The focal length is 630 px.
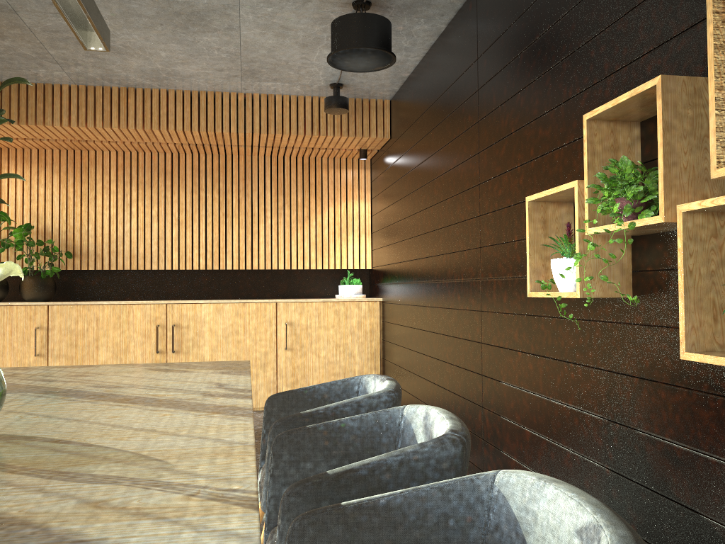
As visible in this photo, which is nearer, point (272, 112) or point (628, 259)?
point (628, 259)

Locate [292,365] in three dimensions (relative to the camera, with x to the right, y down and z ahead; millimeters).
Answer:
(-815, 1077, 7263)

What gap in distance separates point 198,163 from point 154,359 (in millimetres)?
2461

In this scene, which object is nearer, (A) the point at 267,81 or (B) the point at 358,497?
(B) the point at 358,497

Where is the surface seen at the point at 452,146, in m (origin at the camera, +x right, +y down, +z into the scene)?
(0.71, -0.99, 4.92)

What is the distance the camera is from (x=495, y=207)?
408cm

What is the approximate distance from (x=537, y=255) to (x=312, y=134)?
4.34 meters

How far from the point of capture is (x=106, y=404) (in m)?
2.48

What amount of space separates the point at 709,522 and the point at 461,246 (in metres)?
2.79

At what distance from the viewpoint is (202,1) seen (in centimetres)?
461

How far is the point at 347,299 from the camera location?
7.39 m

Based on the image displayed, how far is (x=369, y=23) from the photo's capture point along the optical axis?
4.44 m

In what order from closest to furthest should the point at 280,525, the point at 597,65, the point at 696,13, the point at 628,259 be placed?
1. the point at 280,525
2. the point at 696,13
3. the point at 628,259
4. the point at 597,65

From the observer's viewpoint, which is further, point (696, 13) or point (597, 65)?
point (597, 65)

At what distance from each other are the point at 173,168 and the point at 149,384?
17.0 ft

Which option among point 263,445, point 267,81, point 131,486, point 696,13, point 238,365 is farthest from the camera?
point 267,81

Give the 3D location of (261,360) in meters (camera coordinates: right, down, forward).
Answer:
(-1.16, 1.01, 7.20)

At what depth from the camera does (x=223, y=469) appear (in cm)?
155

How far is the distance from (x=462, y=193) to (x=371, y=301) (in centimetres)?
299

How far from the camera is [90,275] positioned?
7651mm

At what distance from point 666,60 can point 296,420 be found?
2.06m

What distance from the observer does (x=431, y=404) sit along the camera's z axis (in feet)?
18.1

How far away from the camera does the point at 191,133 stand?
22.2 ft
